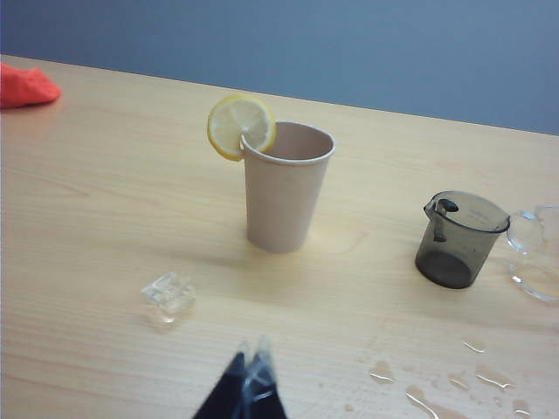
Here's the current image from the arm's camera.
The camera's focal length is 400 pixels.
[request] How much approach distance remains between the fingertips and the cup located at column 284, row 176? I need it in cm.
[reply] ~19.6 cm.
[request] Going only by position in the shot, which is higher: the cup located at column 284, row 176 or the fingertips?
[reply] The cup located at column 284, row 176.
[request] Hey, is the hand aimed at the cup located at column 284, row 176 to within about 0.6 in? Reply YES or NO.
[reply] NO.
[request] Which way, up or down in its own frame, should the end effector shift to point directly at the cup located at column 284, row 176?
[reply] Down.
